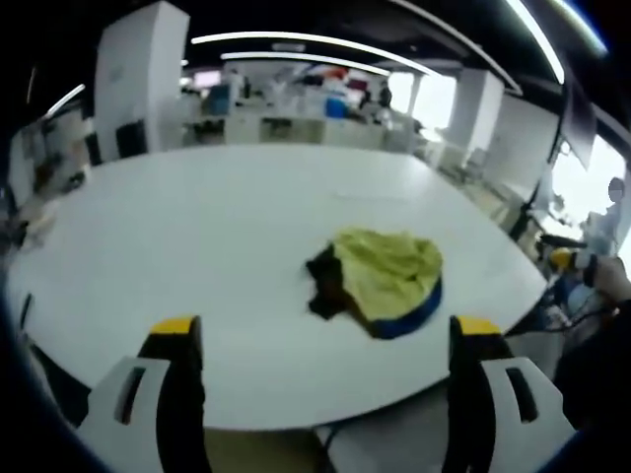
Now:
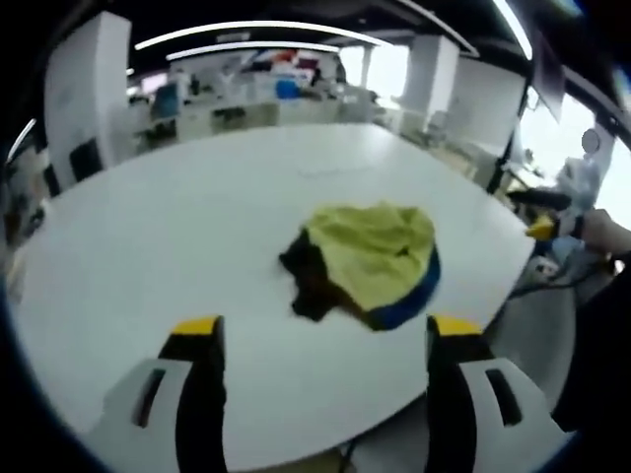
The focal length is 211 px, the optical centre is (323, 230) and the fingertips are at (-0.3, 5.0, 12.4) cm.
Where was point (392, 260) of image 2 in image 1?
[401, 283]
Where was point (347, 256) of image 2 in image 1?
[362, 273]
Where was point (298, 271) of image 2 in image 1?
[319, 277]
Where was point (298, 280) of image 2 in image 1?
[318, 284]
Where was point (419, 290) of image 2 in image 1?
[418, 311]
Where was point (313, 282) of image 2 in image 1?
[330, 288]
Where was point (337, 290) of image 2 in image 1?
[349, 298]
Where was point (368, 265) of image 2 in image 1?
[379, 283]
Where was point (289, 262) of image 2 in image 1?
[313, 268]
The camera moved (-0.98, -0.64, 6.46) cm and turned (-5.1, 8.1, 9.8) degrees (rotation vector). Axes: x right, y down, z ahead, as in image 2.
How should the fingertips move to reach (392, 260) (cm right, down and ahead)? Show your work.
In image 1: (401, 283)
Lens distortion: too large to triangulate
Depth ~ 35.8 cm
Right of the camera ~ 12.4 cm
Down from the camera ~ 5.3 cm
Offset = (right, down, depth) - fingertips = (12.4, 5.3, 35.8) - (-0.3, 5.0, 12.4) = (12.7, 0.3, 23.4) cm
Between the fingers? no
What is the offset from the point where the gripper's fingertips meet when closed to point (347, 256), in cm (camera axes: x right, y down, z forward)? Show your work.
In image 1: (362, 273)
Lens distortion: too large to triangulate
Depth ~ 33.2 cm
Right of the camera = (x - centre x) * depth / focal length = (347 - 323) * 33.2 / 211 = 3.8 cm
Down from the camera = (y - centre y) * depth / focal length = (256 - 230) * 33.2 / 211 = 4.1 cm
Offset = (right, down, depth) - fingertips = (3.8, 4.1, 33.2) - (-0.3, 5.0, 12.4) = (4.1, -0.9, 20.8) cm
Between the fingers? no
